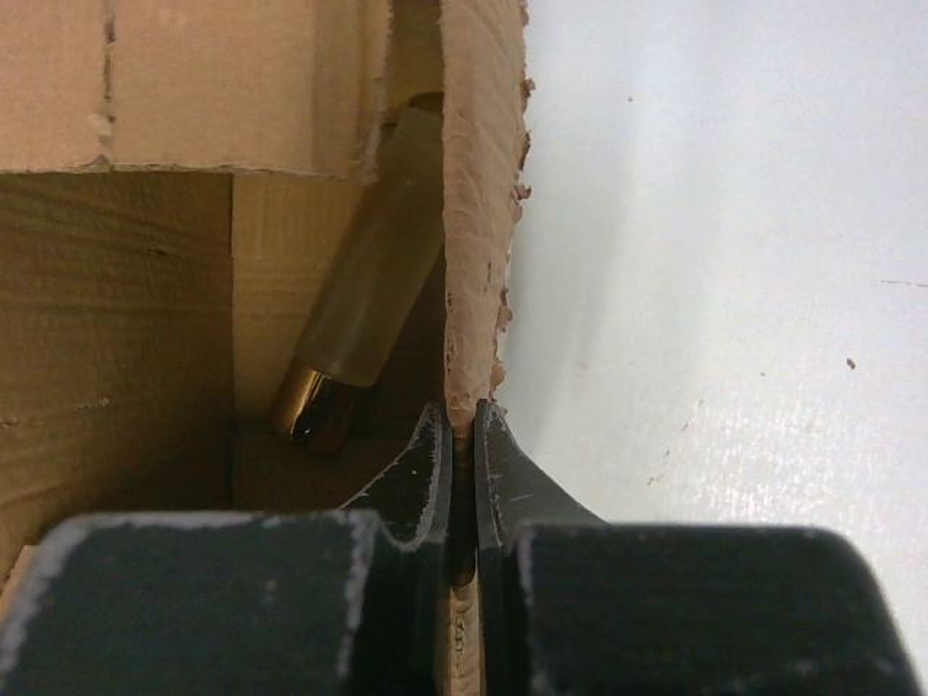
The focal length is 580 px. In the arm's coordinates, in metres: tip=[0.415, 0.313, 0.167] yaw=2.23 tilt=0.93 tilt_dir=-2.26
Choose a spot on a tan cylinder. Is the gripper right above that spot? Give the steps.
Tan cylinder: pixel (370, 283)
Spot straight below the gripper: (549, 378)
Offset right in the image ~ -0.071 m
Offset up in the image ~ 0.044 m
Image right, in the arm's axes = (cos(yaw), sin(yaw)) = (cos(2.23), sin(2.23)) = (-0.612, 0.790)
Image up, in the arm's axes = (-sin(yaw), cos(yaw)) = (-0.790, -0.612)
Move = offset right * image right + offset up * image up = -0.071 * (-0.612, 0.790) + 0.044 * (-0.790, -0.612) = (0.009, -0.083) m
New position = tip + move = (0.415, 0.313) + (0.009, -0.083) = (0.424, 0.230) m
Distance to move = sqrt(0.009**2 + (-0.083)**2) = 0.083 m
Lined up (within 0.02 m)? 0.083 >= 0.02, so no
